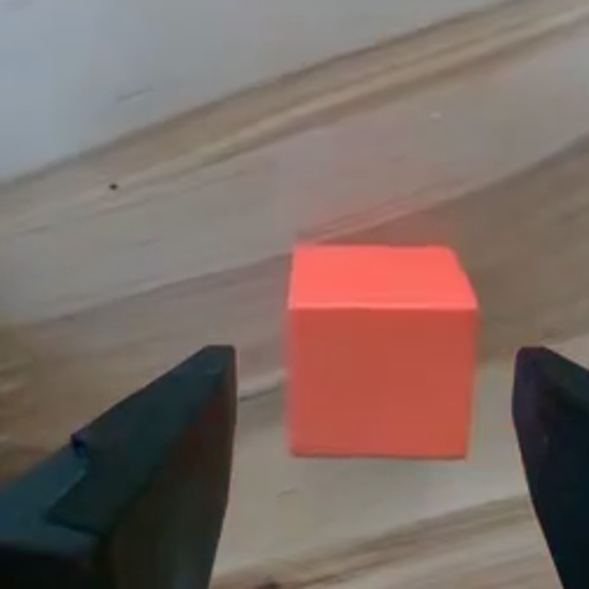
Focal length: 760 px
| the red cube aperture needed | 1.2 inches |
| the red cube depth (from camera) | 4.7 inches |
